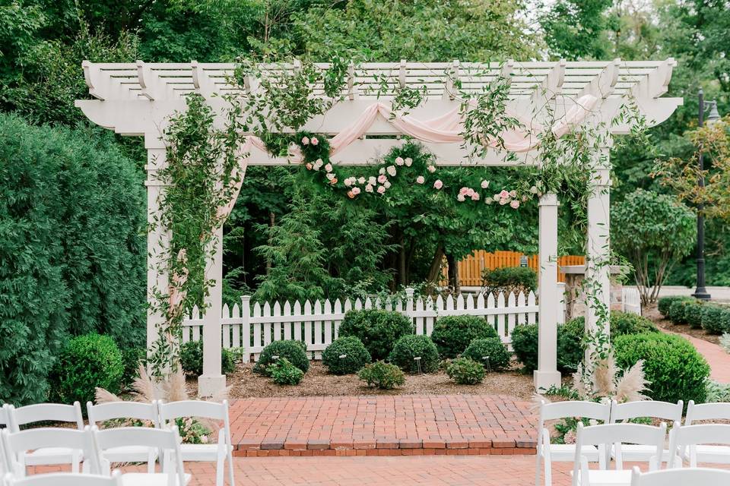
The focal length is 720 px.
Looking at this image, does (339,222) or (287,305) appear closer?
(287,305)

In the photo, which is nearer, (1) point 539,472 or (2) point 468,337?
(1) point 539,472

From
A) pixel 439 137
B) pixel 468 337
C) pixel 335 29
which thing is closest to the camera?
pixel 439 137

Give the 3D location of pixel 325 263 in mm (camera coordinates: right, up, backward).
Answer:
(-814, -426, -14688)

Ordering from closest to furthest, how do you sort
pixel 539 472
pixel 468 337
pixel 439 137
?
pixel 539 472 → pixel 439 137 → pixel 468 337

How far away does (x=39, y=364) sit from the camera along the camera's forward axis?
683 centimetres

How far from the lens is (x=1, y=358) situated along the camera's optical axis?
6.53 meters

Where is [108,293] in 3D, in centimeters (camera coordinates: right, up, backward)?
(-303, -60, -852)

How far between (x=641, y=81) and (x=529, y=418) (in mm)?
3745

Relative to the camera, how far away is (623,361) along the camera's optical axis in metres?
7.46

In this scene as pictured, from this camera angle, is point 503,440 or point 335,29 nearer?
point 503,440

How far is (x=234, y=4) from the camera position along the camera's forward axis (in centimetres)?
1434

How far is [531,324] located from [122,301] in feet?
18.3

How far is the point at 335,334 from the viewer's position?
11672 mm

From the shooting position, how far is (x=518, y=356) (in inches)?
400

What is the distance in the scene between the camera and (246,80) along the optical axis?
7.51m

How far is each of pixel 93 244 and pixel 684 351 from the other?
6.49 metres

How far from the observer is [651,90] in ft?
25.0

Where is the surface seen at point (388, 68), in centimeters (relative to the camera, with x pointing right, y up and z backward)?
(25, 180, -742)

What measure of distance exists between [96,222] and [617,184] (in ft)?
19.0

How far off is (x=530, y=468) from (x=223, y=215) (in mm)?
4262

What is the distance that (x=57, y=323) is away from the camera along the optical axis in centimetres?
732

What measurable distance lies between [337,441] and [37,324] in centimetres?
308
